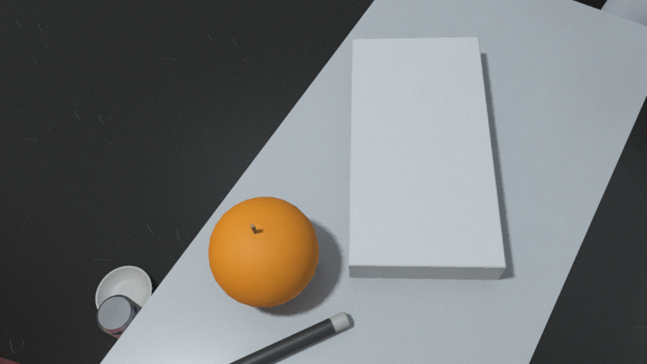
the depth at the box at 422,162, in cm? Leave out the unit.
39.3
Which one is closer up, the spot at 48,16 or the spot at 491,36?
spot at 491,36
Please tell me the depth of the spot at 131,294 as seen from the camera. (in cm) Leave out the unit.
90.4
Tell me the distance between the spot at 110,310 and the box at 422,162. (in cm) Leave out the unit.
54.9
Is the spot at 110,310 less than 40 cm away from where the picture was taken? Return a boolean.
False
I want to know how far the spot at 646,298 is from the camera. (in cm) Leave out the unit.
85.0
